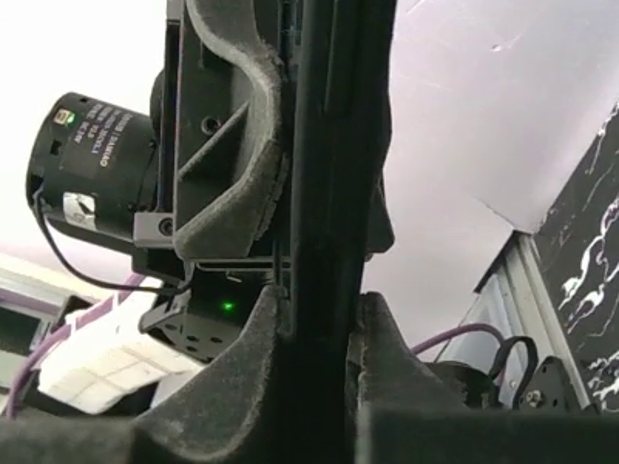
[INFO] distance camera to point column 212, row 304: 324 mm.
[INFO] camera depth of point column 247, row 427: 73 mm.
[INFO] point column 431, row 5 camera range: 615 mm.
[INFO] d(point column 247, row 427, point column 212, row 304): 255 mm.
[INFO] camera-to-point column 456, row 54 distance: 636 mm.
